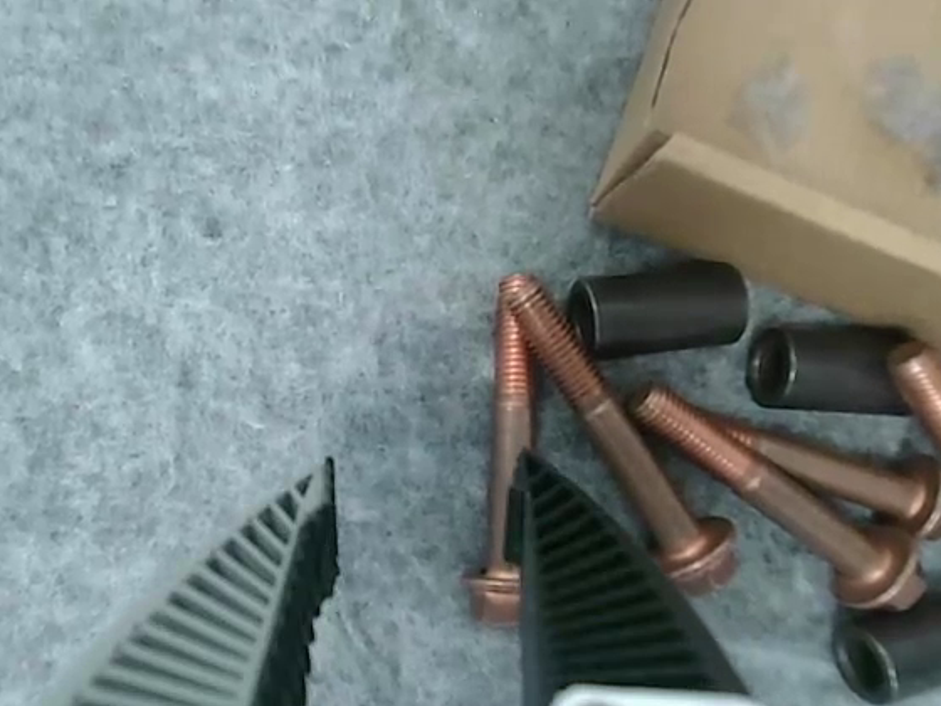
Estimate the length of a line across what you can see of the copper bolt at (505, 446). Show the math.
True span ≈ 6.2 cm
Opposite edges: (490, 622), (516, 324)
Apparent span = √((516 − 490)² + (622 − 324)²) = 299 px
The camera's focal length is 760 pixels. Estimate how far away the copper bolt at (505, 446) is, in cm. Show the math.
Depth = focal length × true span ÷ apparent span = 760 × 6.2 ÷ 299 = 15.8 cm
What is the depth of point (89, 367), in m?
0.17
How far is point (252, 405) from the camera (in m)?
0.17
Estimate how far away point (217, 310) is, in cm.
16.8
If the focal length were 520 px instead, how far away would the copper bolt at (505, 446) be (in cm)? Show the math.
Depth = focal length × true span ÷ apparent span = 520 × 6.2 ÷ 299 = 10.8 cm
